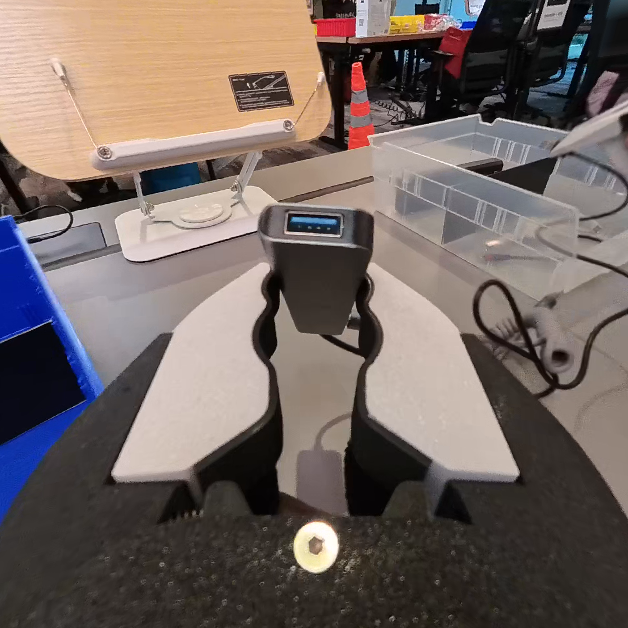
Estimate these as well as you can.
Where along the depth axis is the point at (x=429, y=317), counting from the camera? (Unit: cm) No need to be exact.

10 cm from the camera.

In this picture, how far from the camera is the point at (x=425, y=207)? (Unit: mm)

About 426 mm.

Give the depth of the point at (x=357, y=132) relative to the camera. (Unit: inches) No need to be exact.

It's about 74 in away.

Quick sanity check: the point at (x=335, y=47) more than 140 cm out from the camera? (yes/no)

Yes

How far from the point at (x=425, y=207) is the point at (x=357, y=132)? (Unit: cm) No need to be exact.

It comes to 168 cm.

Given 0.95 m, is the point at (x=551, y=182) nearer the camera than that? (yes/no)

Yes

